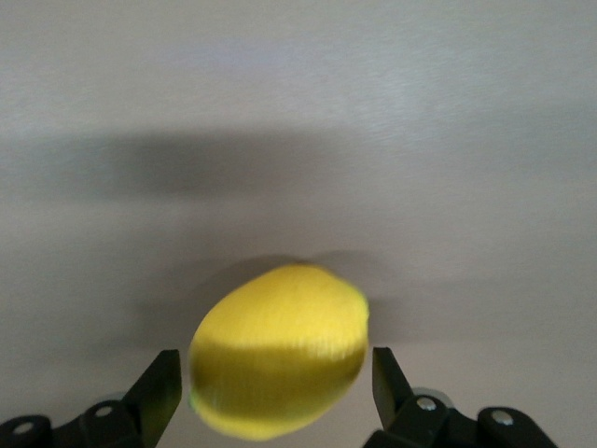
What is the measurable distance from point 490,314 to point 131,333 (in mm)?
192

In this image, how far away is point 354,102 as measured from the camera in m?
0.163

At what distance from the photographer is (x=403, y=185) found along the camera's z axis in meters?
0.173

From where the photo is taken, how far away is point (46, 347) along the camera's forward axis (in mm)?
194

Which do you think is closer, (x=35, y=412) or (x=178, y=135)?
(x=178, y=135)

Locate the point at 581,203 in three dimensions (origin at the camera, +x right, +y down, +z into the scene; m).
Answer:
(0.138, -0.011, 0.175)

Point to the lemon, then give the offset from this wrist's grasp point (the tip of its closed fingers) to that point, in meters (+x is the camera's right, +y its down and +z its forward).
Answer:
(278, 362), offset (0.002, -0.007, -0.025)

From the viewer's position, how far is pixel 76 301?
188 millimetres

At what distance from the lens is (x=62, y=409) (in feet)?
0.670

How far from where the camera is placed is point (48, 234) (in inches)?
7.02

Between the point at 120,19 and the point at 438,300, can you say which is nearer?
the point at 120,19

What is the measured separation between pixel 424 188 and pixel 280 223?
72 millimetres

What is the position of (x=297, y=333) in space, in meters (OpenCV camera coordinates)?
(-0.001, 0.043, 0.142)

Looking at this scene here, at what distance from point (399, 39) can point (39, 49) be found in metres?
0.158

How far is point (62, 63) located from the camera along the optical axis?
15.9cm

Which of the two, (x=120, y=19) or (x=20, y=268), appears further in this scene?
(x=20, y=268)

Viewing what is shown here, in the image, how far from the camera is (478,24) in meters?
0.155

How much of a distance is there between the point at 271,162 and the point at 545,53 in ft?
0.429
